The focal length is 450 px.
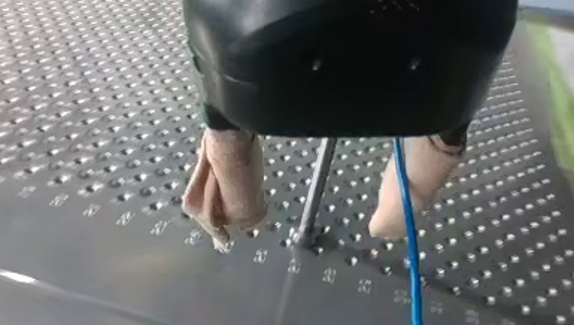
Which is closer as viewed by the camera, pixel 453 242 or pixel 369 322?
pixel 369 322

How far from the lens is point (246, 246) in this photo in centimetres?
25.5

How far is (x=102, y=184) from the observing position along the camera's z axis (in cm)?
27.7

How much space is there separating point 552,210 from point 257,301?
234 millimetres

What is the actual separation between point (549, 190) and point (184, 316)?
28.9 centimetres

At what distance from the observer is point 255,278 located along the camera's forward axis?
0.239 meters

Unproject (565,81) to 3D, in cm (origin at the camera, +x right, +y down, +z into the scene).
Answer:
(33.1, -9.6, 53.5)

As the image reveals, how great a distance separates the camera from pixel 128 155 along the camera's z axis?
30.3cm

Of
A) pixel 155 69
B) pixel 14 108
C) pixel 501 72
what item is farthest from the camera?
pixel 501 72

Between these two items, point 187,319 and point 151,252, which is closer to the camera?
point 187,319

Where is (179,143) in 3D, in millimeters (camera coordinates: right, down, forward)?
(-76, -13, 322)

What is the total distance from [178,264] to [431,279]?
14.2 centimetres

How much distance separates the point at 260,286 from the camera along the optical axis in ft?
0.770

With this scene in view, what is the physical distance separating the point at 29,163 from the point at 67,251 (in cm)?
8.0

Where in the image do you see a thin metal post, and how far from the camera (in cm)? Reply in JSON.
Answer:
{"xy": [316, 184], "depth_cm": 24.1}

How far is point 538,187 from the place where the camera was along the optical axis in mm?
348

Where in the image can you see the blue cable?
(409,270)

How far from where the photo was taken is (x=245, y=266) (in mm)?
244

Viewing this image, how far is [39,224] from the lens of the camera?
0.246 m
